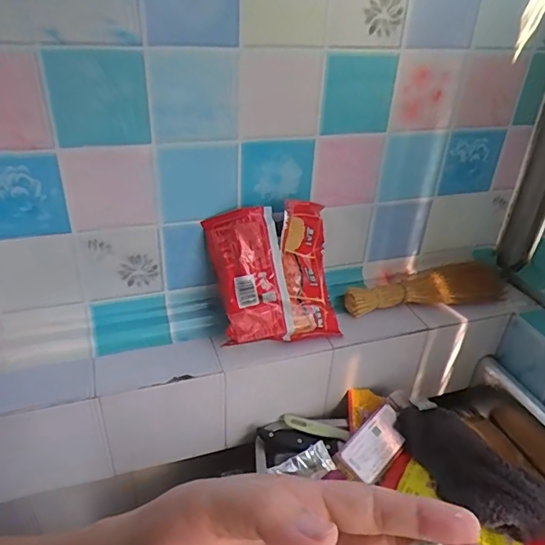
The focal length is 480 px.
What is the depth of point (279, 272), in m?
0.60
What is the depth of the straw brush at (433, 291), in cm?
72.9
